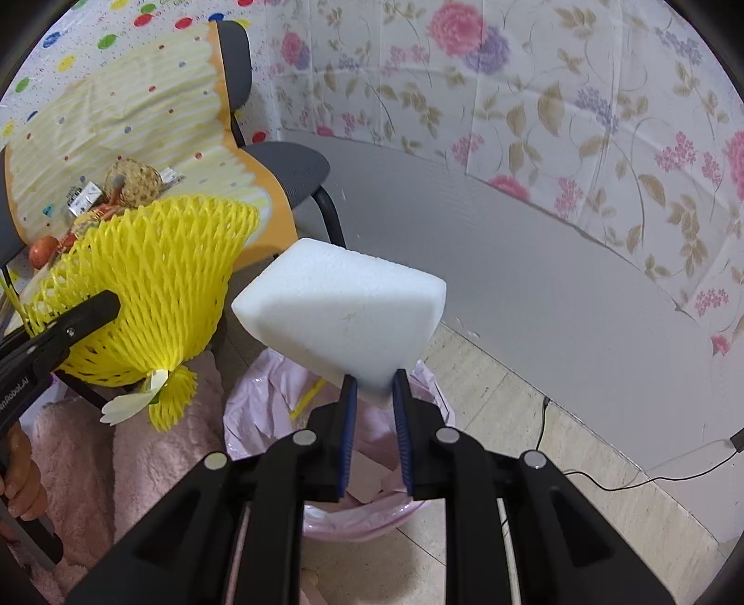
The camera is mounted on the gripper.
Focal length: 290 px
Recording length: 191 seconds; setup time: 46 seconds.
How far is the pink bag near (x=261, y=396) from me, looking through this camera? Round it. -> 35 centimeters
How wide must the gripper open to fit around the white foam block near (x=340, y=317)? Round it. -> 7 centimeters
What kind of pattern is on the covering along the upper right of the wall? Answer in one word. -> Floral
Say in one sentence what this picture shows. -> A black gripper holds a white foam-like block above a bin lined with a pale pink bag, while another gripper on the left holds yellow netting.
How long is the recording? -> 191 seconds
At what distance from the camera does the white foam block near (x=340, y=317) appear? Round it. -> 13 centimeters
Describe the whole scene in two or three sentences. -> Two black grippers are at work in a room with a pale tiled floor, one holding a white block over a lined bin and the other holding a yellow foam net. On the left, a dark chair is draped with a yellow cloth that has small items on it. The wall is grey below and covered with a flowery sheet above.
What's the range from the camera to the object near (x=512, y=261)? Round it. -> 48 centimeters
